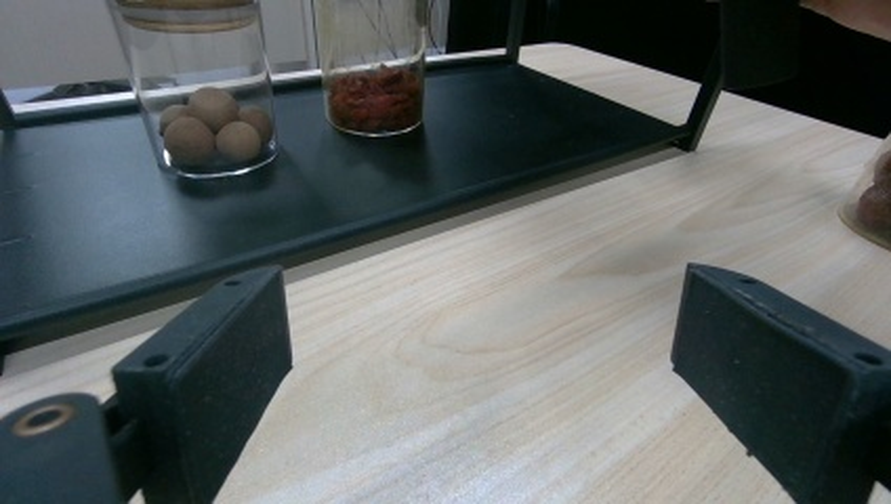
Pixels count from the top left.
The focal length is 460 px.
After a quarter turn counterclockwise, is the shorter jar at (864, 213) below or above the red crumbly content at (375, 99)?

above

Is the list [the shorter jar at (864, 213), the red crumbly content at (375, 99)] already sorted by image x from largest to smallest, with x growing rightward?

yes

